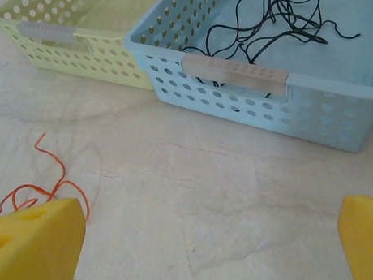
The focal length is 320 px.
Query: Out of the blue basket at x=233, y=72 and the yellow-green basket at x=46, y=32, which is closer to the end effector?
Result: the blue basket
